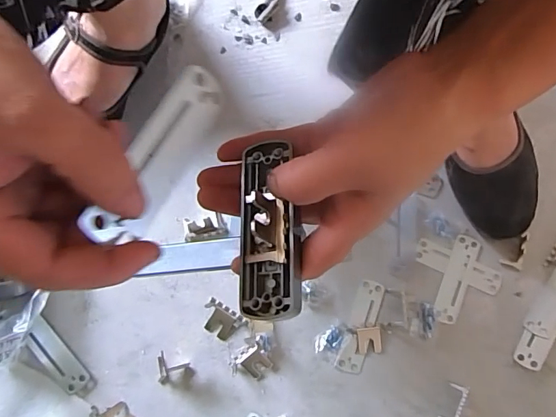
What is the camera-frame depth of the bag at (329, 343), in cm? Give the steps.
Opposite edges: (338, 324), (326, 359)
Physical size parallel to the image plane ≈ 3.8 cm
Size in the image = √((338 - 326)² + (359 - 324)²) = 37 px
Focal length ≈ 440 px
Depth = focal length × physical size / size in the image = 440 × 3.8 / 37 = 45.2 cm
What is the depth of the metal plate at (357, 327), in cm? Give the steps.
Opposite edges: (382, 284), (353, 374)
Physical size parallel to the image plane ≈ 9.7 cm
Size in the image = √((382 - 353)² + (374 - 284)²) = 95 px
Depth = focal length × physical size / size in the image = 440 × 9.7 / 95 = 44.9 cm
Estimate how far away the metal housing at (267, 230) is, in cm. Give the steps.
Opposite edges: (270, 141), (270, 321)
Physical size parallel to the image plane ≈ 9.9 cm
Size in the image = 321 - 141 = 180 px
Depth = focal length × physical size / size in the image = 440 × 9.9 / 180 = 24.2 cm
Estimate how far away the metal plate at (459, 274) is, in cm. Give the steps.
Opposite edges: (470, 237), (441, 323)
Physical size parallel to the image plane ≈ 9.6 cm
Size in the image = √((470 - 441)² + (323 - 237)²) = 91 px
Depth = focal length × physical size / size in the image = 440 × 9.6 / 91 = 46.4 cm
